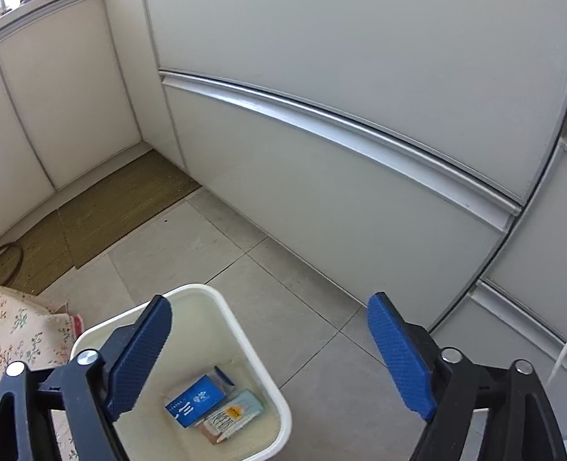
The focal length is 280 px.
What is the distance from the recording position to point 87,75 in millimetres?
683

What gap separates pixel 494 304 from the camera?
0.883 feet

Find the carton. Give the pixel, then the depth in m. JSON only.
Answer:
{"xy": [233, 419], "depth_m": 0.409}

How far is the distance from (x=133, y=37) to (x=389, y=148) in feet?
2.345

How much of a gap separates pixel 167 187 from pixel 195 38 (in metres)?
0.590

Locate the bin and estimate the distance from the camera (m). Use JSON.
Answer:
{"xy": [247, 348], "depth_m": 0.279}

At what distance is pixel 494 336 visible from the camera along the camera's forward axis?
0.285 meters

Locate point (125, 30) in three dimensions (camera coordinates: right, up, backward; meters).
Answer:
(-0.437, 0.564, -0.561)

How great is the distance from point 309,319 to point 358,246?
0.776ft

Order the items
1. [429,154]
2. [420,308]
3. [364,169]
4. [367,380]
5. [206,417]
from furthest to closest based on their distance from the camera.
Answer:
1. [367,380]
2. [206,417]
3. [420,308]
4. [364,169]
5. [429,154]

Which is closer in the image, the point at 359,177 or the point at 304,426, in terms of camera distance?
the point at 359,177

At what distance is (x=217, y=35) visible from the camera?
35.7cm

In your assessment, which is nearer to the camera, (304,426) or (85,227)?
(304,426)

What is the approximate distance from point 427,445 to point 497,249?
278mm

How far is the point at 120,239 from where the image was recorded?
0.750 meters

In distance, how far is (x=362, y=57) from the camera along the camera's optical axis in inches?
9.39

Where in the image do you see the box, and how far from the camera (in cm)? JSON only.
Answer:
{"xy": [195, 401], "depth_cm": 42.1}

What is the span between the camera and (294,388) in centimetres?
48.3

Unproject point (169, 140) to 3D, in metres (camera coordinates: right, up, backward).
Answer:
(-0.333, 0.264, -0.758)

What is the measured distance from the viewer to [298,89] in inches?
12.80
